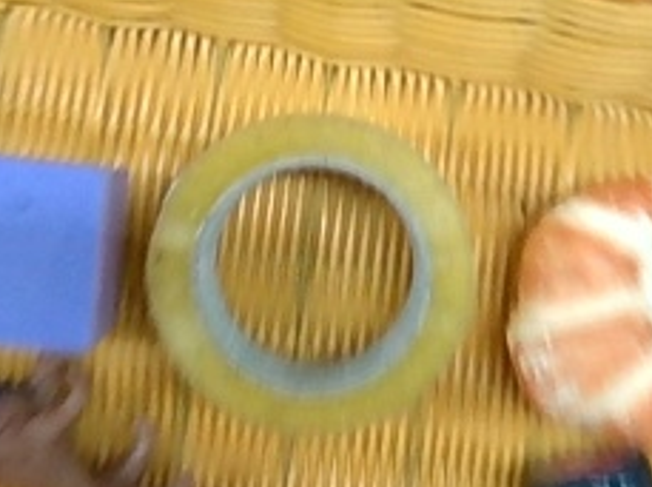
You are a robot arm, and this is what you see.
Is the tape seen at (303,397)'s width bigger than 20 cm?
no
